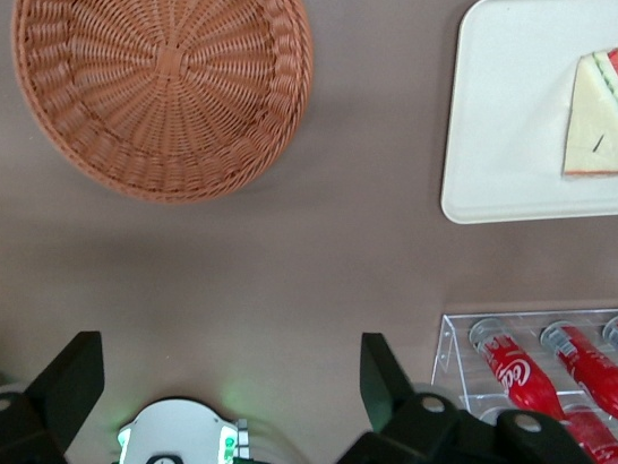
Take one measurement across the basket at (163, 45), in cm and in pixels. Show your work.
Actual size ≈ 28.8 cm
Opposite edges: (15, 61), (311, 61)
Apparent size = 311 - 15 = 296 px
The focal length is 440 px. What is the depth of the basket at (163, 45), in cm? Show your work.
Distance from the camera = focal length * actual size / apparent size = 440 * 28.8 / 296 = 42.8 cm
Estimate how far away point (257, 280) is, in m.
0.595
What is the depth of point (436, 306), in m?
0.619
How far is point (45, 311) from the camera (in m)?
0.609
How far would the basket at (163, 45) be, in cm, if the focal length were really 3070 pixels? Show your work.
Distance from the camera = focal length * actual size / apparent size = 3070 * 28.8 / 296 = 298.7 cm
